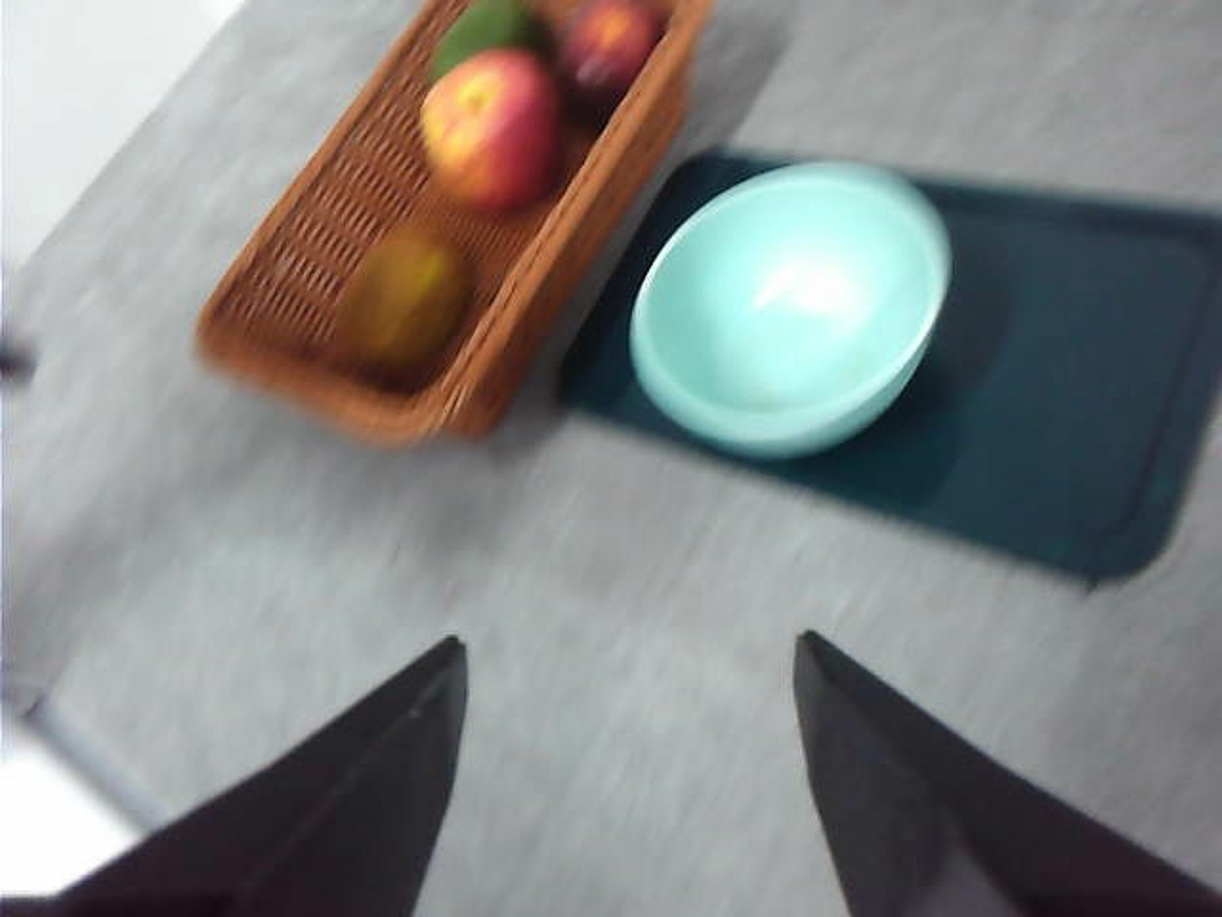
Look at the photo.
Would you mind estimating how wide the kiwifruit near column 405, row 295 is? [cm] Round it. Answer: 6
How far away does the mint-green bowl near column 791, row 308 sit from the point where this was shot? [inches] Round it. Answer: 15
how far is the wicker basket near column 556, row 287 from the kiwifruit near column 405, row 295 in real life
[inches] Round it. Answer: 3
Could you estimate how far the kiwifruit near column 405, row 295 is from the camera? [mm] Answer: 431
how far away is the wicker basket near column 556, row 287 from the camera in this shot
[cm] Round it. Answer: 43
